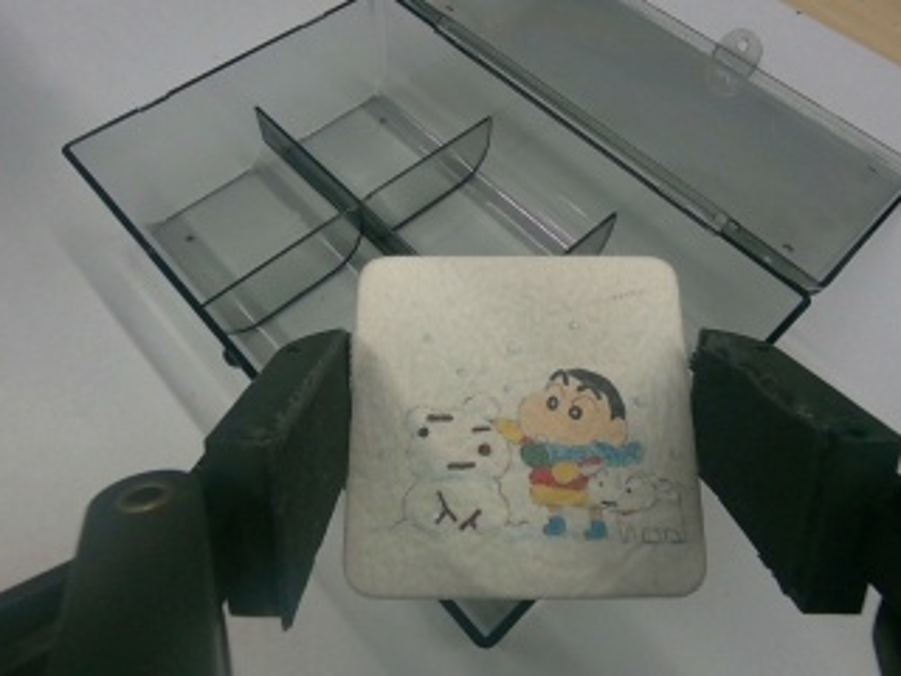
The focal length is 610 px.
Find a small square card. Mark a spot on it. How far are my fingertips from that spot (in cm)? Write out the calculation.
Where the fingertips would meet: pixel (517, 372), depth ≈ 11.2 cm
Small square card: pixel (522, 485), depth ≈ 9.0 cm
Ahead = object depth - fingertip depth = 9.0 - 11.2 = -2.2 cm
Right of the fingertips ≈ -0.1 cm
Down from the fingertips ≈ 1.5 cm
Total distance = √(ahead² + right² + down²) = √((-2.2)² + (-0.1)² + 1.5²) = 2.7 cm
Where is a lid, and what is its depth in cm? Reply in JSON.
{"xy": [770, 170], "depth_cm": 24.3}
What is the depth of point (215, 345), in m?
0.20
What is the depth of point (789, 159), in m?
0.25
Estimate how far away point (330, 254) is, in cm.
20.5
